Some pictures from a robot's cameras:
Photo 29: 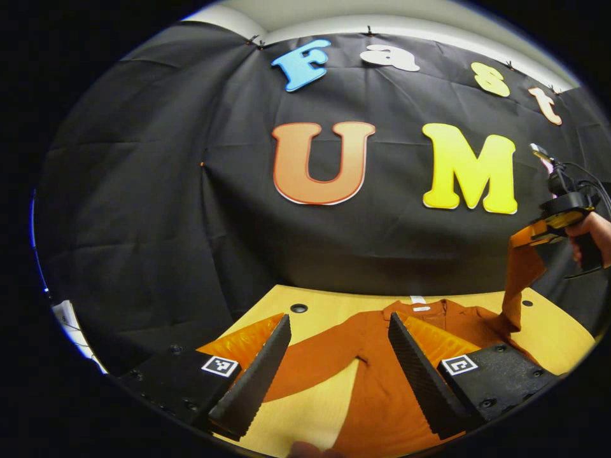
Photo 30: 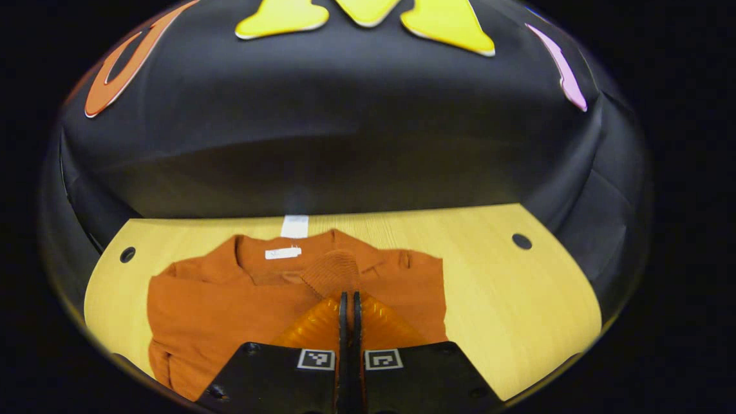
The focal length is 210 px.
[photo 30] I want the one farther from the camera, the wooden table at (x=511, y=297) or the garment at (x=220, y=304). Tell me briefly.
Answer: the wooden table
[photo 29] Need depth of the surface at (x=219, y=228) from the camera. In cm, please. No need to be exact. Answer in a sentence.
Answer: The camera is 68 centimetres from the surface at (x=219, y=228).
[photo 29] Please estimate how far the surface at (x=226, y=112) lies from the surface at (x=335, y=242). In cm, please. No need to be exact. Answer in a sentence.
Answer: I'd say 64 centimetres.
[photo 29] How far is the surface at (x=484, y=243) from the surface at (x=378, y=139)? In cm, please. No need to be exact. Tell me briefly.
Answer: roughly 49 centimetres
